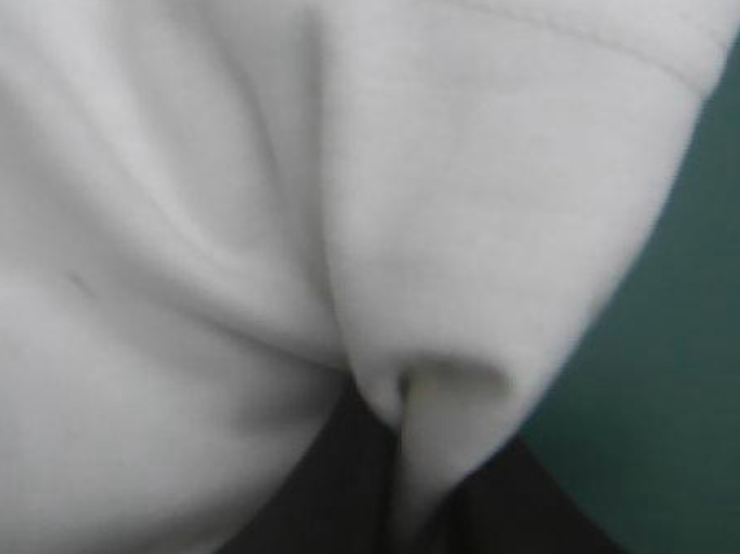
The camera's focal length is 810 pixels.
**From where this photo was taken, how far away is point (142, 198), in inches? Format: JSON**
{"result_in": 5.0}

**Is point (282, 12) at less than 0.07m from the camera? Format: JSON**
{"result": false}

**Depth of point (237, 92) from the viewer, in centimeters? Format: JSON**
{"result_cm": 12.7}

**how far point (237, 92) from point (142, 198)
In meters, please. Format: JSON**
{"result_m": 0.022}

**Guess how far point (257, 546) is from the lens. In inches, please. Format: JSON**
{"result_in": 3.0}

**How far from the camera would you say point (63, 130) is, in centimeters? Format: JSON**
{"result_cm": 12.7}

